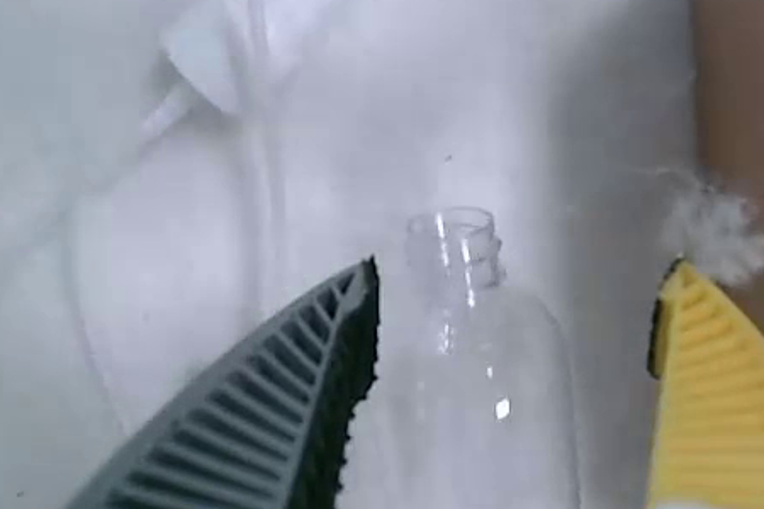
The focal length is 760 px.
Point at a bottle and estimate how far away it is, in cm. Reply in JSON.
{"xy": [481, 452], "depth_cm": 18.8}
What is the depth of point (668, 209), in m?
0.17
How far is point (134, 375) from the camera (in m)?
0.18
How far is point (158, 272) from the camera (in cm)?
17.8
